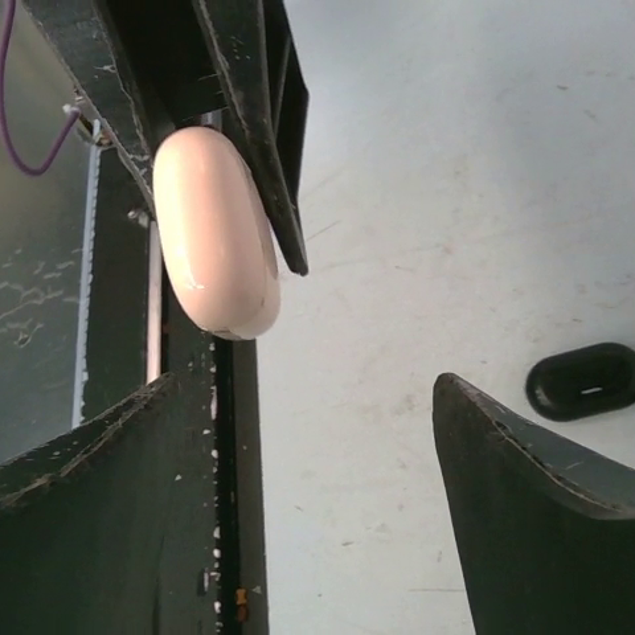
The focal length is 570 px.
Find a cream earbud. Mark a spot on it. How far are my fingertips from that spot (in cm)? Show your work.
Where the fingertips would meet: pixel (306, 387), depth ≈ 14.9 cm
Cream earbud: pixel (216, 241), depth ≈ 12.9 cm
Ahead = object depth - fingertip depth = 12.9 - 14.9 = -2.0 cm
Right of the fingertips ≈ -2.0 cm
Down from the fingertips ≈ -3.5 cm
Total distance = √(ahead² + right² + down²) = √((-2.0)² + (-2.0)² + (-3.5)²) = 4.5 cm
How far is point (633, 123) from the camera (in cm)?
38.1
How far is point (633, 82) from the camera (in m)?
0.389
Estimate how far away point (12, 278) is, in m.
0.529
